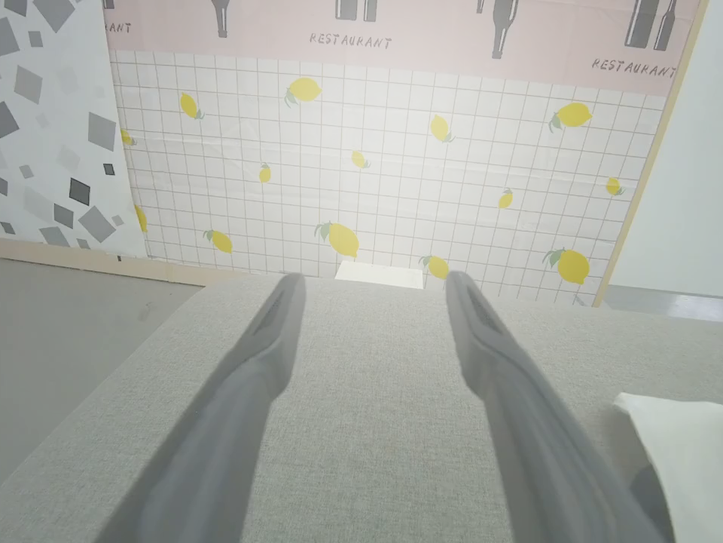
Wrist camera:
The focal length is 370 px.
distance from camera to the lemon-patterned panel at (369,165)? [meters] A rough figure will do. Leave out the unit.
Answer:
0.89
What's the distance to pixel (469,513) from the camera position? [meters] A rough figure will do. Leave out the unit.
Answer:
0.22
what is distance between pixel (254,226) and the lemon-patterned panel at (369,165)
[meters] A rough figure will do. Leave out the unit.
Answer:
0.35
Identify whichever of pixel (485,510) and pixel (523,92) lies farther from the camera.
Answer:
pixel (523,92)
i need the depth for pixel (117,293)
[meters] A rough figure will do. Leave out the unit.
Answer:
1.07
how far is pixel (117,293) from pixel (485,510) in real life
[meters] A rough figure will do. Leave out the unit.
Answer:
1.16
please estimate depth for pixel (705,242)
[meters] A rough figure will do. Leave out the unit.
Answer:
1.06
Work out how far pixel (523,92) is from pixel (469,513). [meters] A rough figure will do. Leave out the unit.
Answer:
0.82
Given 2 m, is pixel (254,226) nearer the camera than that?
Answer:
yep
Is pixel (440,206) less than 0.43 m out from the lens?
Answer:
nope
